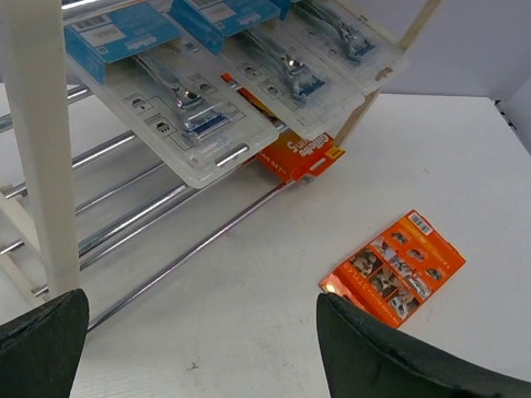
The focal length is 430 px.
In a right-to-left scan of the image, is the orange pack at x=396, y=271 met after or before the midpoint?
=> Before
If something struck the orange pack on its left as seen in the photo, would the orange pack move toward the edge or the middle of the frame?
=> The edge
